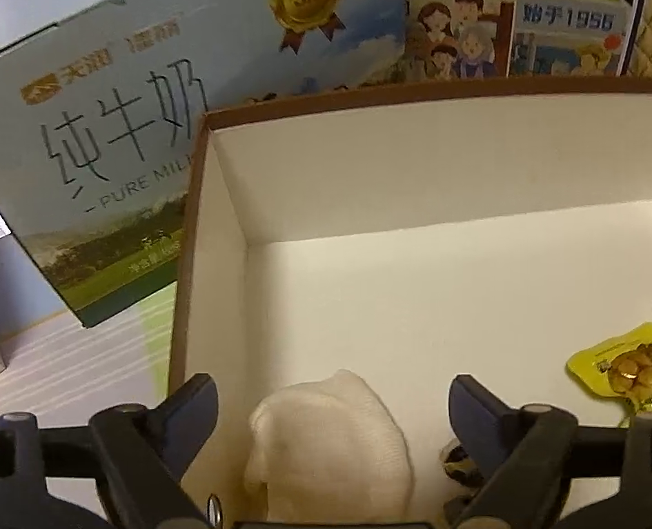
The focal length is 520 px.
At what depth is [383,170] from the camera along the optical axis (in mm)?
312

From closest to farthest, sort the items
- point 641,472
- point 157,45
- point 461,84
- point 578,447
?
point 641,472, point 578,447, point 157,45, point 461,84

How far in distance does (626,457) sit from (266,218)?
286 millimetres

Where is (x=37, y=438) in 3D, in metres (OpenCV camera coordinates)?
(-0.054, 0.033, 0.082)

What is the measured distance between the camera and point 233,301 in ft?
0.965

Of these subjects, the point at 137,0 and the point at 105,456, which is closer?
the point at 105,456

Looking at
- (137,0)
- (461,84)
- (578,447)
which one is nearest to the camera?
(578,447)

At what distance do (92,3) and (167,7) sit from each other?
37mm

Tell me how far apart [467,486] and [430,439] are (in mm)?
34

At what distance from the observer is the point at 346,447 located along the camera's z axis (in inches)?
8.89

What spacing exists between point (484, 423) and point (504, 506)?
0.053 meters

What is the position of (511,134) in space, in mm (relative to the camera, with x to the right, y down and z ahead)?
(114, -80, 294)

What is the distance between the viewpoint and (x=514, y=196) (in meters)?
0.339

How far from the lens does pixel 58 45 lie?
199mm

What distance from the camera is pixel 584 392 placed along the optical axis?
0.268m

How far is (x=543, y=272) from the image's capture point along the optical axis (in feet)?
1.063

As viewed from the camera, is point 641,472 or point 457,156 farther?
point 457,156

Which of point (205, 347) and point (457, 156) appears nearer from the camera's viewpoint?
point (205, 347)

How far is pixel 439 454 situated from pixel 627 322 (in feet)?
0.504

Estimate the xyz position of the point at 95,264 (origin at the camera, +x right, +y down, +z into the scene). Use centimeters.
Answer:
(-14.4, 0.0, 29.9)

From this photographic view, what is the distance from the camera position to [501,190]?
1.091ft

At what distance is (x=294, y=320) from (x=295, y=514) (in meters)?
0.140

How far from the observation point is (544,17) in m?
0.334
